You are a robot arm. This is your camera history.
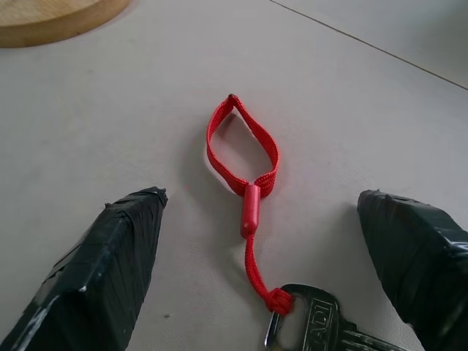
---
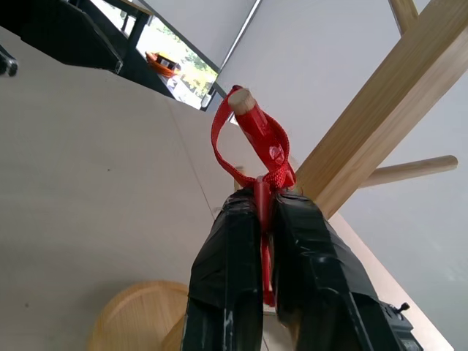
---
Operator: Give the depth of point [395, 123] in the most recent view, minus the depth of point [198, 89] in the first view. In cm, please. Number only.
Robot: -2.6
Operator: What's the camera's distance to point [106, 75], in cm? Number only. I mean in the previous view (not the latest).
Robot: 14.9
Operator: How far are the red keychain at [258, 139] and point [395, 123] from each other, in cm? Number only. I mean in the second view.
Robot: 6.2
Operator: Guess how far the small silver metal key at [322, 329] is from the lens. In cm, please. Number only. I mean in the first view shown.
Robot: 8.2
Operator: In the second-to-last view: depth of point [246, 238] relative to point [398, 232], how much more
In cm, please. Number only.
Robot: 2.3
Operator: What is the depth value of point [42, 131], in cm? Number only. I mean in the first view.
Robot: 12.8
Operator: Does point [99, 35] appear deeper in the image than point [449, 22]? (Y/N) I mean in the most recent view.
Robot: Y
